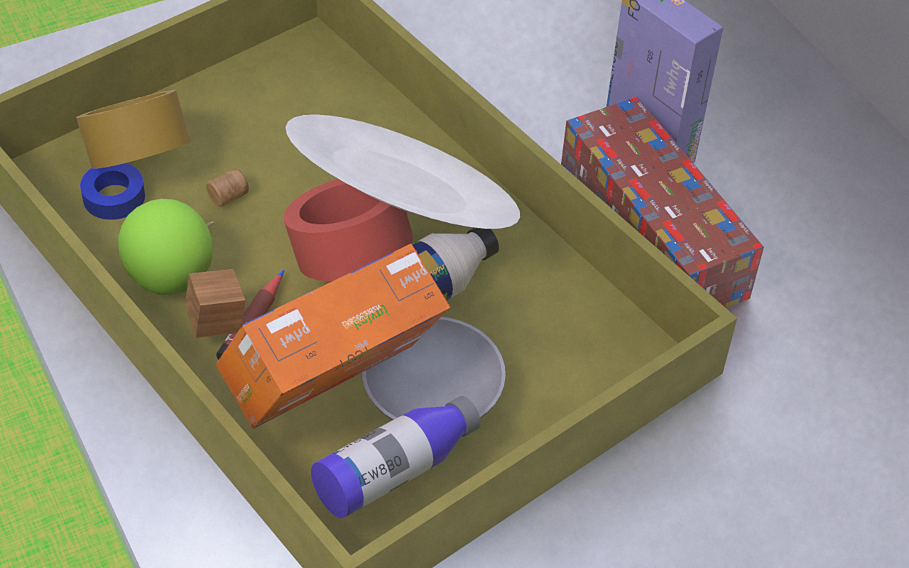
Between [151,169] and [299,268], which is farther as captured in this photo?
[151,169]

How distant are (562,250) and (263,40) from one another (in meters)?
0.405

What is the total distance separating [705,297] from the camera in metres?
1.369

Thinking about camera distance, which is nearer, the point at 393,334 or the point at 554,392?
the point at 393,334

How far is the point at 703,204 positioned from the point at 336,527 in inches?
17.22

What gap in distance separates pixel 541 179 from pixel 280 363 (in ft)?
1.212

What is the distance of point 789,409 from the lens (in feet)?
4.556

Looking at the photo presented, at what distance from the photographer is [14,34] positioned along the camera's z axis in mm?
2798

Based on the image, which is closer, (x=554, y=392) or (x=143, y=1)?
(x=554, y=392)

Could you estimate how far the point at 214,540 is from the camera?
50.51 inches

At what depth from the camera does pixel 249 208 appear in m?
1.514

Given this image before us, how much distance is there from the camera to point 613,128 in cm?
150.3

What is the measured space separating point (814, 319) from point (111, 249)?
636 mm

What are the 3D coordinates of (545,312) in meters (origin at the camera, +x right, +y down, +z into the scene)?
(0.080, 0.025, 1.445)

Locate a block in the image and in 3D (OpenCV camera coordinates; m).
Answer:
[214,303], at (-0.200, 0.016, 1.361)

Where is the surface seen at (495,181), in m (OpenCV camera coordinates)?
(0.039, -0.098, 1.549)

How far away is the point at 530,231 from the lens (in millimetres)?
1508

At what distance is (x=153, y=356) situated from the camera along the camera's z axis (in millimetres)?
1332
